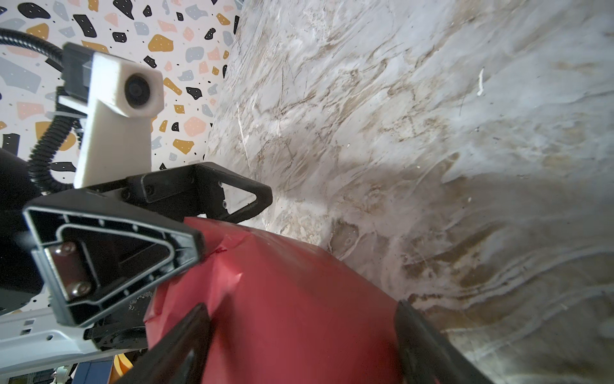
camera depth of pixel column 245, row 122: 44.1cm
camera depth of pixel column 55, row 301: 10.7cm
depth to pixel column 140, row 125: 15.9cm
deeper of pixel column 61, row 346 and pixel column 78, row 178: pixel column 61, row 346
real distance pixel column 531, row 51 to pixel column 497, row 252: 11.7cm
